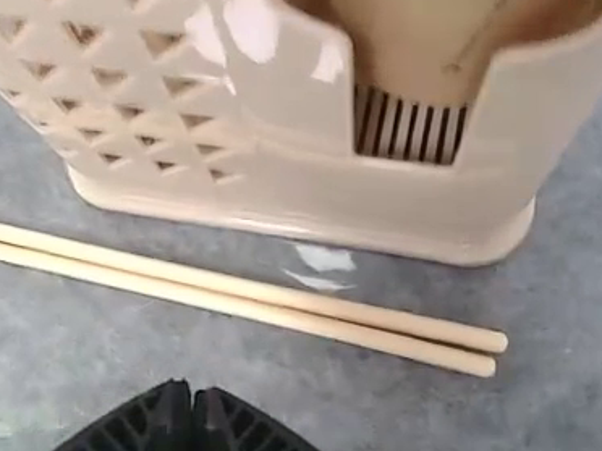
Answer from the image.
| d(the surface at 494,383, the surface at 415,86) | 9.5 cm. |
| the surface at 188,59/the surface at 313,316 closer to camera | The surface at 188,59. |
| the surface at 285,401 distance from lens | 20.8 cm. |
